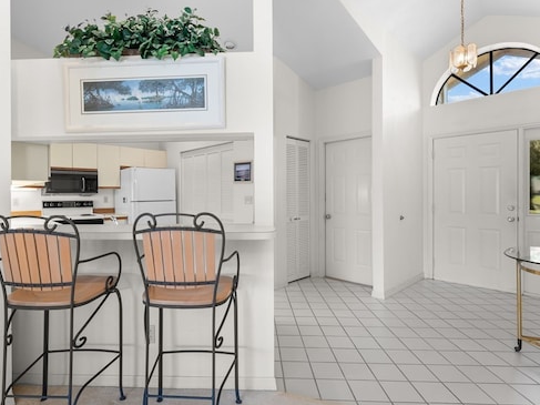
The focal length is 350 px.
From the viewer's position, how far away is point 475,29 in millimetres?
4776

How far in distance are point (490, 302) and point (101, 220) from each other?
16.4 ft

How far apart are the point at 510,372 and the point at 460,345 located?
42 cm

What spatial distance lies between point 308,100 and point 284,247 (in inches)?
84.9

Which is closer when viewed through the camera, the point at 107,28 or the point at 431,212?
the point at 107,28

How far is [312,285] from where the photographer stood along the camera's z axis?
4.77 meters

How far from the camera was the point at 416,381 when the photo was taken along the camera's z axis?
242 cm

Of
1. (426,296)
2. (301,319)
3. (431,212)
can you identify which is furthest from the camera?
(431,212)

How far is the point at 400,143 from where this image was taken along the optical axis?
4.65m

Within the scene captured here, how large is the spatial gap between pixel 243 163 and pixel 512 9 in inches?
142

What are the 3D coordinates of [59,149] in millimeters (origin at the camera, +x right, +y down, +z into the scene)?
(-3006, -759, 4770)

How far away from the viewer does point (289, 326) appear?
10.8 ft

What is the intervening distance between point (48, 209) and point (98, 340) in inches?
129

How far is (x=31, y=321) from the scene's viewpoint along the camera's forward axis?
2109mm

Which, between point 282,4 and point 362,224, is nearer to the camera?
point 282,4

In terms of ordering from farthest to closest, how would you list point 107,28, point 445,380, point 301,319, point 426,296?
1. point 426,296
2. point 301,319
3. point 445,380
4. point 107,28

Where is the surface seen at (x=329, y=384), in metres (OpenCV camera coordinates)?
(0.38, 1.17, 2.34)

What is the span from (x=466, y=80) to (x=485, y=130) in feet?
2.50

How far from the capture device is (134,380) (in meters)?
2.18

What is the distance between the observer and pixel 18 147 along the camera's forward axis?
2.50 meters

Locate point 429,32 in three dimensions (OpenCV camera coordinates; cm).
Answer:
(198, -213, 462)

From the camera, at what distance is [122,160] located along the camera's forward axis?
5.34 metres

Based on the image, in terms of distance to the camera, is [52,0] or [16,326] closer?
[16,326]
